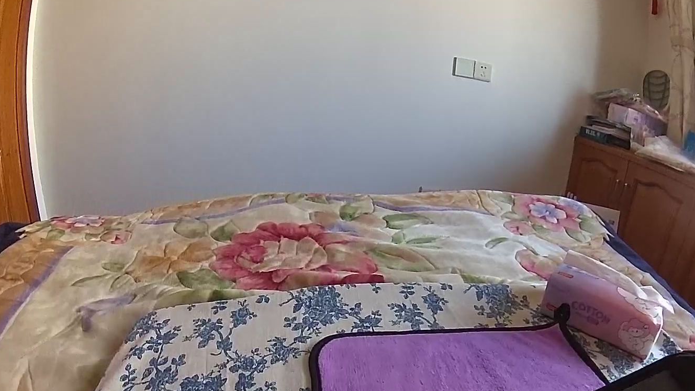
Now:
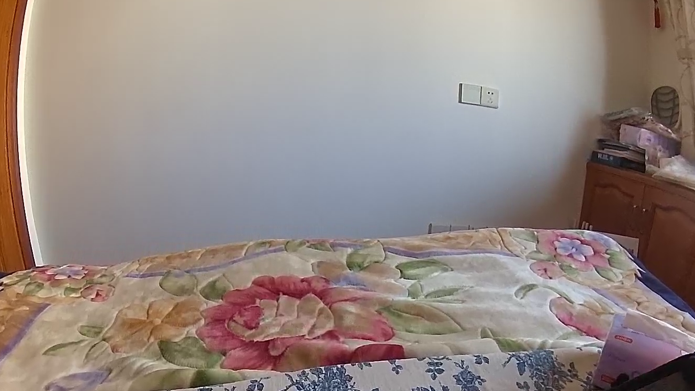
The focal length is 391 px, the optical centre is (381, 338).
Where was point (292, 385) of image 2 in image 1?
[292, 299]
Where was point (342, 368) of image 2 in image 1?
[332, 287]
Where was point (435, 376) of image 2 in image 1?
[407, 296]
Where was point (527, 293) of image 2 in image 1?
[497, 244]
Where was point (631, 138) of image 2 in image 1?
[618, 117]
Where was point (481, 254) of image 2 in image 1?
[459, 211]
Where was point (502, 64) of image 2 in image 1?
[497, 40]
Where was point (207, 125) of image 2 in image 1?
[212, 90]
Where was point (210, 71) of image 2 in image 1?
[217, 39]
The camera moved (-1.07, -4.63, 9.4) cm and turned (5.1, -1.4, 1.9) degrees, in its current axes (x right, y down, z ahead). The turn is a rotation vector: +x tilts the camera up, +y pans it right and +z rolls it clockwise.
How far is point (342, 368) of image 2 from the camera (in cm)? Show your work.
Match in image 1: (332, 287)
Lens distortion: small
Corrected for the turn = (332, 287) rotated by (-5.1, 1.4, -1.9) degrees = (341, 324)
Shift in y = 324 − 368 = -44 px
Pixels from centre = 324 − 338 = -14 px
Depth = (focal length × move down − pixels from centre × move ahead) ÷ shift = (391 × (-4.63) − (-14) × 9.4) ÷ (-44) = (-1810.33 − (-131.6)) ÷ (-44) = -1678.73 ÷ (-44) = 38.2 cm
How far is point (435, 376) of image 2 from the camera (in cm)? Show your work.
Match in image 1: (407, 296)
Lens distortion: small
Corrected for the turn = (407, 296) rotated by (-5.1, 1.4, -1.9) degrees = (416, 330)
Shift in y = 330 − 376 = -46 px
Pixels from centre = 330 − 338 = -8 px
Depth = (focal length × move down − pixels from centre × move ahead) ÷ shift = (391 × (-4.63) − (-8) × 9.4) ÷ (-46) = (-1810.33 − (-75.2)) ÷ (-46) = -1735.13 ÷ (-46) = 37.7 cm
